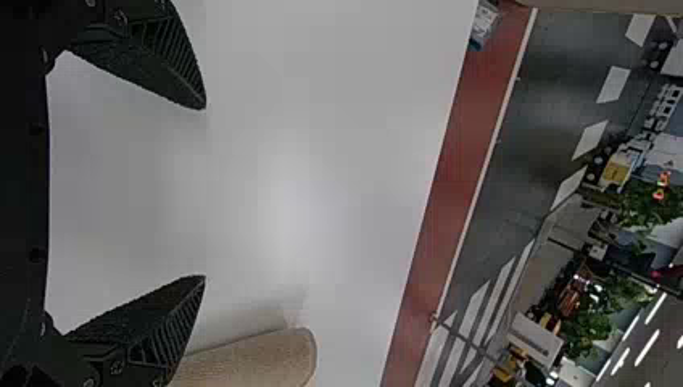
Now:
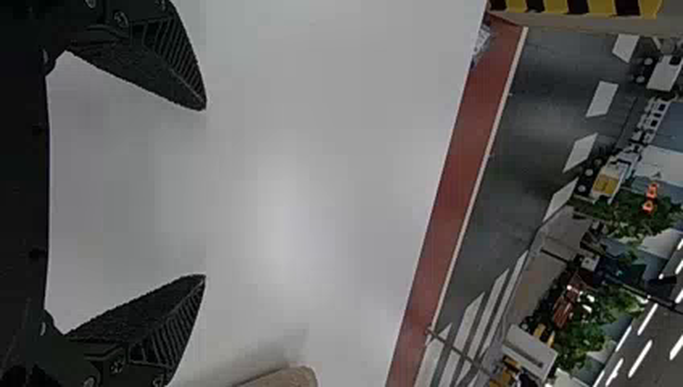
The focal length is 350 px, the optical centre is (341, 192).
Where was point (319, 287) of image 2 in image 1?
[315, 257]
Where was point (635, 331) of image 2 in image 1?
[643, 320]
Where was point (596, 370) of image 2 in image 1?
[602, 358]
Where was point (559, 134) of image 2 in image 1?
[568, 121]
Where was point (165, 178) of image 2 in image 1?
[145, 128]
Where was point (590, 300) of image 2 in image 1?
[597, 289]
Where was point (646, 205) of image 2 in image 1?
[657, 194]
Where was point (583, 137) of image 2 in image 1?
[593, 124]
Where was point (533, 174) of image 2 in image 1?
[541, 162]
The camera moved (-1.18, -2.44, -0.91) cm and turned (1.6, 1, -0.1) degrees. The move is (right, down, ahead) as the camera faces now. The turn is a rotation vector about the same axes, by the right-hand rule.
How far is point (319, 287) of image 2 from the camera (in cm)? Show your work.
In image 1: (315, 257)
Lens distortion: small
With the camera's turn undone = (315, 257) rotated by (-1.6, -1, 0.1) degrees = (309, 267)
Disparity in y = 267 − 287 = -20 px
Pixels from centre = 267 − 192 = 75 px
Depth = (focal length × move down − pixels from centre × move ahead) / disparity = (350 × (-2.44) − 75 × (-0.91)) / (-20) = (-854 − (-68.25)) / (-20) = -785.75 / (-20) = 39.3 cm
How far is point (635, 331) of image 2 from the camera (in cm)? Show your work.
In image 1: (643, 320)
Lens distortion: small
With the camera's turn undone = (643, 320) rotated by (-1.6, -1, 0.1) degrees = (635, 330)
Disparity in y = 330 − 331 = -1 px, too small to triangulate
Depth ≈ 909.3 cm
